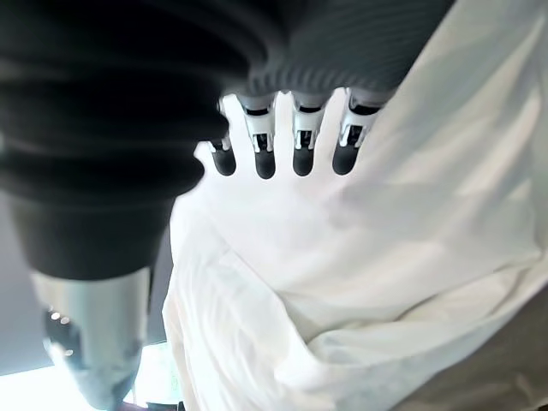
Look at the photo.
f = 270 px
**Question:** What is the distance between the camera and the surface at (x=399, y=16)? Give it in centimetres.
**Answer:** 6.4 cm or so.

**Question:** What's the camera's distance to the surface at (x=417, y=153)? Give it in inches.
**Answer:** Maybe 8.3 in.

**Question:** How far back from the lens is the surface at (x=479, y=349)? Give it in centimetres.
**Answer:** It's 20.4 cm away.

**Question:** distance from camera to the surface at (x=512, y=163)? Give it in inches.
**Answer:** Estimated at 7.2 in.

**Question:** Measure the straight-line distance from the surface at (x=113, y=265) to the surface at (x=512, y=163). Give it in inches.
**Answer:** Roughly 9.5 in in a straight line.

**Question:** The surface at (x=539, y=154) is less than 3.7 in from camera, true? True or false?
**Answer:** false

